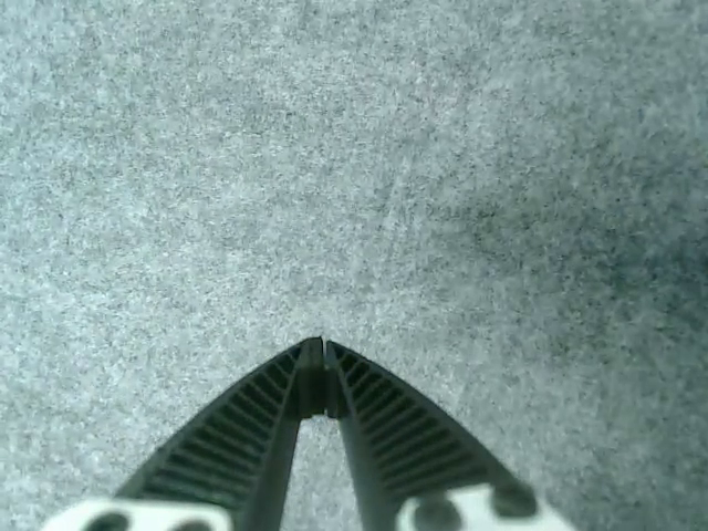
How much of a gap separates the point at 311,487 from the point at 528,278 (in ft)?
0.434

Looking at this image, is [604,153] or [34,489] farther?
[34,489]

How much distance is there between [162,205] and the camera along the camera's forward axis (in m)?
0.229

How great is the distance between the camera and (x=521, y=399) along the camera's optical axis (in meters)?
0.212

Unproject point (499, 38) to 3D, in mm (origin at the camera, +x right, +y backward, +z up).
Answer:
(61, -208, 95)

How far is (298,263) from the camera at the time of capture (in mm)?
222

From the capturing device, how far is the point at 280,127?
22.1 centimetres

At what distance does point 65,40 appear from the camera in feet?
0.759

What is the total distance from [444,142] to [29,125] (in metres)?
0.193

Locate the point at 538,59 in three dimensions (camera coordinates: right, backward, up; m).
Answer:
(0.077, -0.207, 0.086)

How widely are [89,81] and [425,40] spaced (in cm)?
15.4

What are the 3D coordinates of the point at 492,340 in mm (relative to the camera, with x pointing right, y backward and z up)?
(60, -213, -31)

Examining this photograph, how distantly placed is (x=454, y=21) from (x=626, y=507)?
0.216 metres

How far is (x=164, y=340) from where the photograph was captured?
0.231 metres

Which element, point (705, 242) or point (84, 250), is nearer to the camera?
point (705, 242)

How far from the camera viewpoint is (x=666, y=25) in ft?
0.661

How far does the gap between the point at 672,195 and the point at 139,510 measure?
217 mm

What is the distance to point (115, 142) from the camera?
0.757ft

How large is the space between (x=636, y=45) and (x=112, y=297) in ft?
0.825

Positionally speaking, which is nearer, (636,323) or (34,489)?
(636,323)

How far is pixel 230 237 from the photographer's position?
0.225 meters
